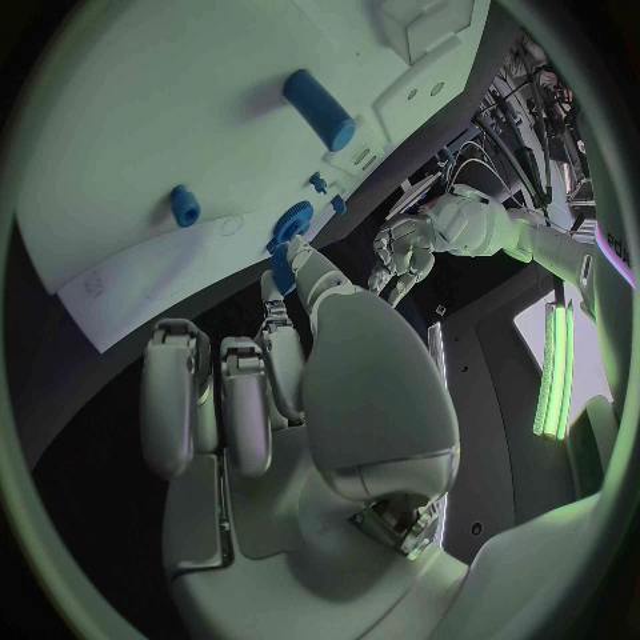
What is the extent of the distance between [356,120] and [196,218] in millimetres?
154

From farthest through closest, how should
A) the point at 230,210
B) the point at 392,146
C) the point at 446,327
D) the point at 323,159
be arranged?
the point at 446,327 → the point at 392,146 → the point at 323,159 → the point at 230,210

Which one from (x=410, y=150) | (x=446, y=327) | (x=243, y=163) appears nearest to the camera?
(x=243, y=163)

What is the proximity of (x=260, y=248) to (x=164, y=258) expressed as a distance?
0.469 ft

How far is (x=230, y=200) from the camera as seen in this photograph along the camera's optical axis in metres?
0.103

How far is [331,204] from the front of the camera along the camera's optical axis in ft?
0.943

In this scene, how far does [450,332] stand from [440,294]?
1.654 feet

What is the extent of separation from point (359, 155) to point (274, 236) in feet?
0.453

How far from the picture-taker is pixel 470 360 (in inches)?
63.46

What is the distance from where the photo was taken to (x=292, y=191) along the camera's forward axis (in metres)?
0.173

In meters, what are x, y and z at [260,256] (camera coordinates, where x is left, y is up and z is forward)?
(0.082, 0.077, 0.256)

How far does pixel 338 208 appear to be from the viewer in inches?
10.62

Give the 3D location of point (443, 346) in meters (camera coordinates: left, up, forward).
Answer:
(-1.808, -0.289, 2.152)

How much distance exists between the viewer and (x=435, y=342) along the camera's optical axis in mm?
2268

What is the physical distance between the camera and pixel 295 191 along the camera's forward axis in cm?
17.6

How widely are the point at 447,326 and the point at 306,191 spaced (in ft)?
9.859

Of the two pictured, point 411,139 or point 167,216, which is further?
point 411,139

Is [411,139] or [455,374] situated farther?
[455,374]

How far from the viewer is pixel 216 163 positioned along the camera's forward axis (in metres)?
0.070

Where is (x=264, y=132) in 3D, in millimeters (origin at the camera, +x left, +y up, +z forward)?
(27, 81, 75)

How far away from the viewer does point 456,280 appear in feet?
7.435

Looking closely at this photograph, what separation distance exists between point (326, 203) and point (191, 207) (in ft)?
0.790

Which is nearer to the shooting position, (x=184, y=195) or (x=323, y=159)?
(x=184, y=195)
